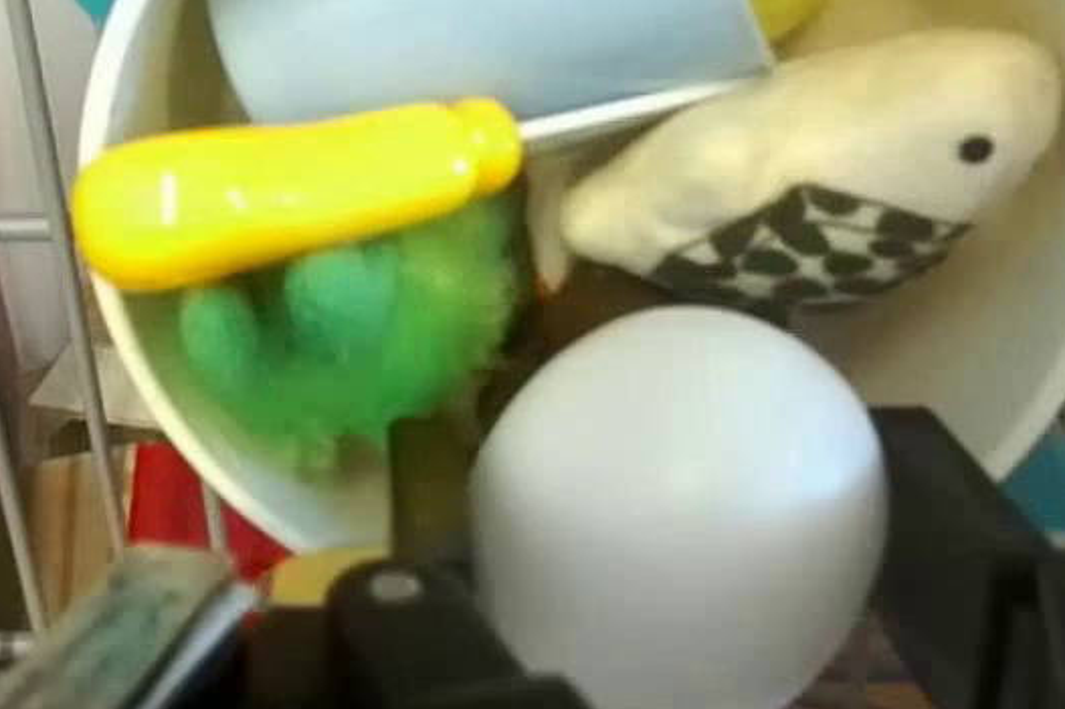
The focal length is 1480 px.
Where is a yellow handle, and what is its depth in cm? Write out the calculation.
Location: (296, 194)
Edges: (76, 229), (521, 145)
Apparent span = √((521 - 76)² + (229 - 145)²) = 453 px
Real span ≈ 5.5 cm
Distance = focal length × real span / apparent span = 1480 × 5.5 / 453 = 18.0 cm
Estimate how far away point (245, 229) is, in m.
0.172
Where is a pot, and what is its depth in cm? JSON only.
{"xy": [1029, 273], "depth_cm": 18.2}
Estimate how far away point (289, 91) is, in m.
0.192
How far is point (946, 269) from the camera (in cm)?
19.7
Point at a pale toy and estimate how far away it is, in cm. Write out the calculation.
Location: (841, 130)
Edges: (632, 276), (1057, 69)
Apparent span = √((1057 - 632)² + (276 - 69)²) = 473 px
Real span ≈ 5.7 cm
Distance = focal length × real span / apparent span = 1480 × 5.7 / 473 = 17.8 cm
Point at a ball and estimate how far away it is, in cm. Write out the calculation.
Location: (678, 528)
Edges: (526, 385), (838, 651)
Apparent span = √((838 - 526)² + (651 - 385)²) = 410 px
Real span ≈ 4.2 cm
Distance = focal length × real span / apparent span = 1480 × 4.2 / 410 = 15.2 cm
